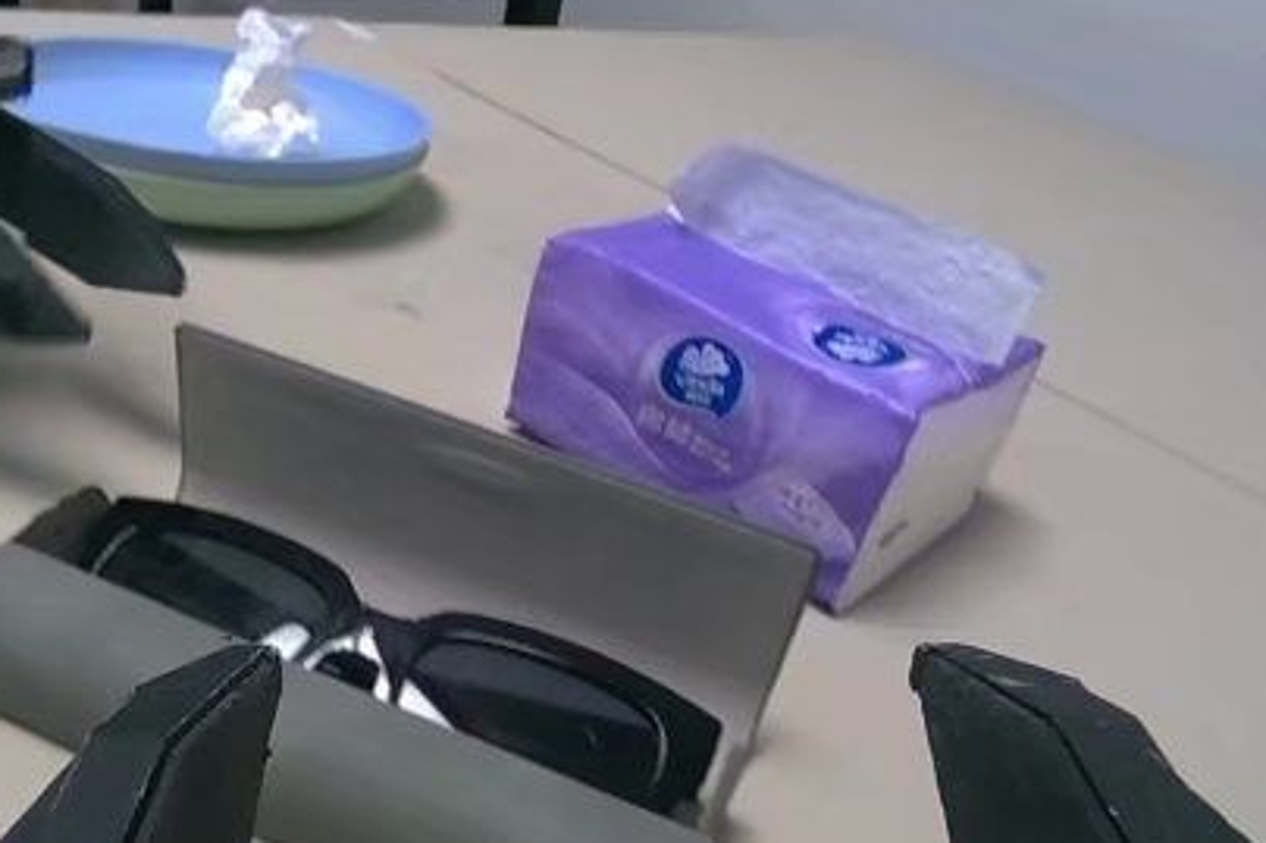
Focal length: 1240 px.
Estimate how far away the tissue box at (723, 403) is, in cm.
36.2
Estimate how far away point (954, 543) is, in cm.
37.8
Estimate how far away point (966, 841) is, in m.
0.113
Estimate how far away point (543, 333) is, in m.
0.362
